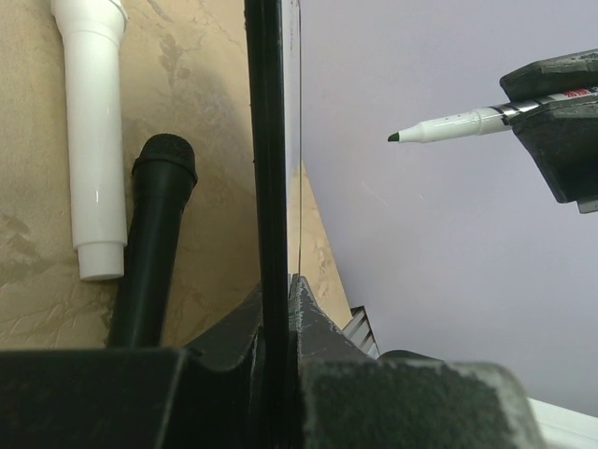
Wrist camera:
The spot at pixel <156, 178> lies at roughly 26.9 centimetres from the camera.
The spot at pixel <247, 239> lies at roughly 41.4 centimetres from the camera.
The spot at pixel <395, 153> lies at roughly 63.0 centimetres from the camera.
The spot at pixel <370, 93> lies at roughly 63.5 centimetres from the camera.
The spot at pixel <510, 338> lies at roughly 59.2 centimetres from the camera.
